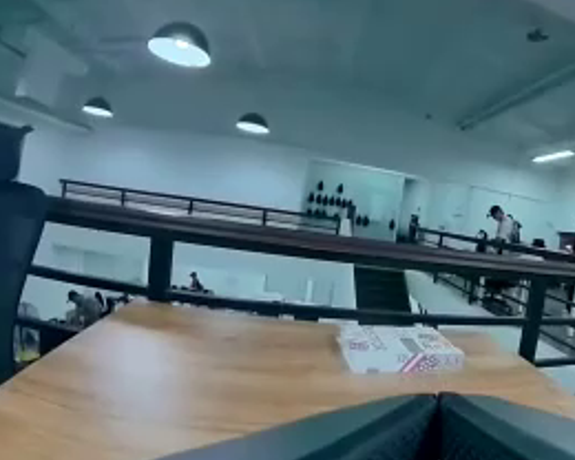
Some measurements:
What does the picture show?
A light brown tabletop with a white printed item on it stands beside a dark railing, overlooking a large white room with hanging lamps and a few people.

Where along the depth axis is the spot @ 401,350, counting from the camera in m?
roughly 0.67 metres

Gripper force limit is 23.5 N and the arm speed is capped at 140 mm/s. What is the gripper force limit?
The gripper force limit is 23.5 N.

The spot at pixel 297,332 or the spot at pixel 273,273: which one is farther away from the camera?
the spot at pixel 273,273

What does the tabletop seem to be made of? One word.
Wood

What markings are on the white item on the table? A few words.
Reddish-pink print and stripes

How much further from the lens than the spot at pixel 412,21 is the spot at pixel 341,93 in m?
roughly 2.73 metres

